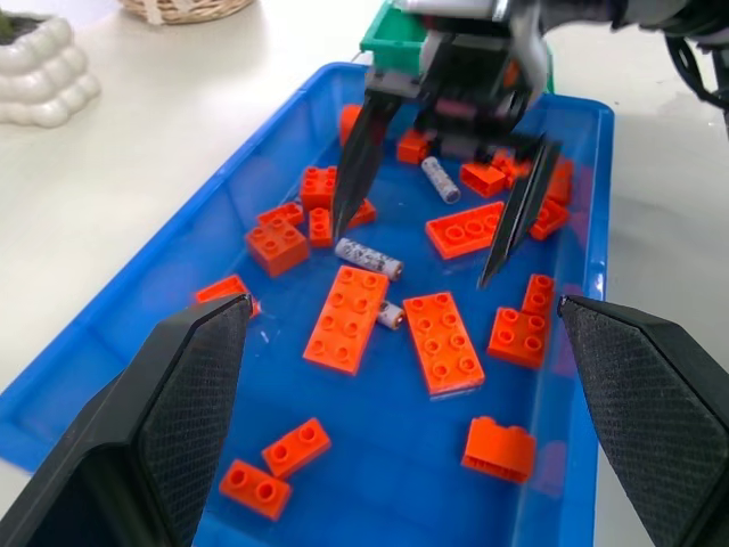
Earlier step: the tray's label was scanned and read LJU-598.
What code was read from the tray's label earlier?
The label read LJU-598.
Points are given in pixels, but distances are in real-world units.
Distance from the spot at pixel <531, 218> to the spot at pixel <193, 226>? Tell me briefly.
About 178 mm.
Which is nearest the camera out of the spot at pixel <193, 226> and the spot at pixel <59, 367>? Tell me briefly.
The spot at pixel <59, 367>.
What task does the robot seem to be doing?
Sorting items from a tray
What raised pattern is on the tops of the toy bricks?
They have rows of round studs on top.
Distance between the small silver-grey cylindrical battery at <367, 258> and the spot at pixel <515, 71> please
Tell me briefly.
About 134 mm apart.
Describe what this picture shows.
A blue tray on a pale surface holds orange toy bricks and a few small cylindrical batteries, with dark gripper jaws at the lower corners and another robot gripper reaching in from above.
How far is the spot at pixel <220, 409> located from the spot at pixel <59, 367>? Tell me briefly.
Estimated: 157 mm.
